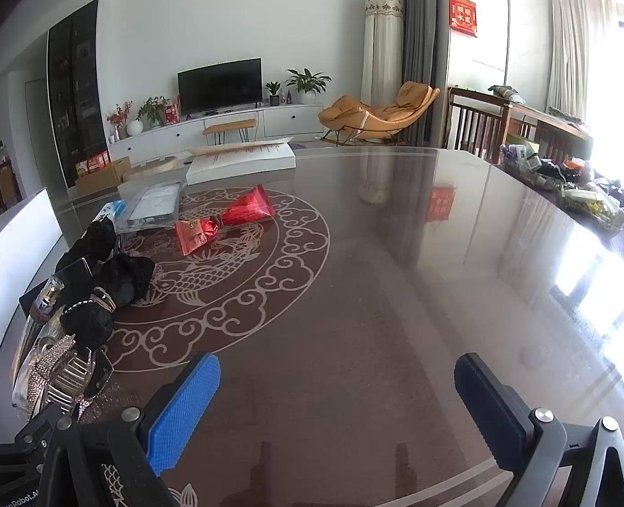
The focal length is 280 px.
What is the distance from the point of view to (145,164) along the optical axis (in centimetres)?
253.8

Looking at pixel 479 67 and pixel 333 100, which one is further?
pixel 333 100

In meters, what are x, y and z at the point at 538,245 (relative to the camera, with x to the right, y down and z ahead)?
(0.307, -0.018, 0.289)

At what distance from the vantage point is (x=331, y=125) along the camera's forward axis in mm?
2011

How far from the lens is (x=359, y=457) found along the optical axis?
0.407 ft

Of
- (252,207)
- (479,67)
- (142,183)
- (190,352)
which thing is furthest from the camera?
(479,67)

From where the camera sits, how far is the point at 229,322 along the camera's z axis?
0.213 meters

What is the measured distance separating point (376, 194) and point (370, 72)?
106.21 inches

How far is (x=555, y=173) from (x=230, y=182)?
0.921 m

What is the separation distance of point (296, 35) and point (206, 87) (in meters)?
1.075

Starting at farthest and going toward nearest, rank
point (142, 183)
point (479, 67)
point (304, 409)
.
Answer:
1. point (479, 67)
2. point (142, 183)
3. point (304, 409)

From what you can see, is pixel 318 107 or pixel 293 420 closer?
pixel 293 420

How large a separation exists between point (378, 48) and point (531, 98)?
1749mm

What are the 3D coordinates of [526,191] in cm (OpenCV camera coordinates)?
(45.0, -14.3, 45.4)

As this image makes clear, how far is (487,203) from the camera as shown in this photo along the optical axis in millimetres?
391

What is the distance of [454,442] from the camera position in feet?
0.400

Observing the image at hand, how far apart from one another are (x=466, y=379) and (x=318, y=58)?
3168 millimetres

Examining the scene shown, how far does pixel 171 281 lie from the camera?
258 mm

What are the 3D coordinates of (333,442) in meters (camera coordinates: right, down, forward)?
(0.010, 0.108, 0.133)

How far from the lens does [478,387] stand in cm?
8.0

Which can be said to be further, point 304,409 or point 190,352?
point 190,352

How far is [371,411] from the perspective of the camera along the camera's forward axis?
148 mm
